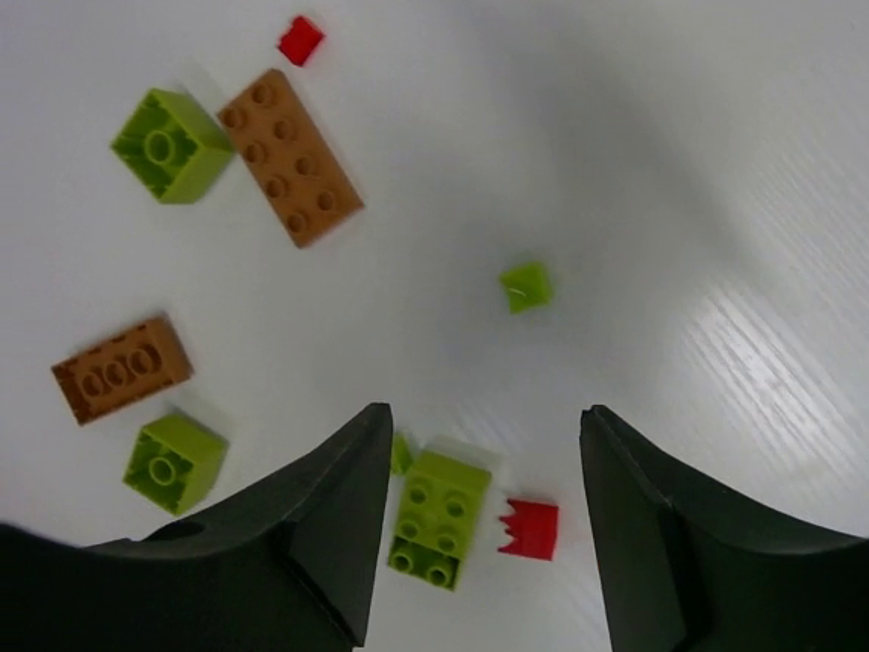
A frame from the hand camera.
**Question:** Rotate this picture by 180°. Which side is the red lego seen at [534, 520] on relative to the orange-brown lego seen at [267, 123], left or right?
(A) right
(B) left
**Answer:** (B)

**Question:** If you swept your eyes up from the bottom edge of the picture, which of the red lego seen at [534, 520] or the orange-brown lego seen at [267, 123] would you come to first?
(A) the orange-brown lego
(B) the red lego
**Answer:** (B)

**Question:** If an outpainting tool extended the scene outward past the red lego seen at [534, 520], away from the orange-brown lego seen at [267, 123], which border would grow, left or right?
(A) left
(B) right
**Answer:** (B)

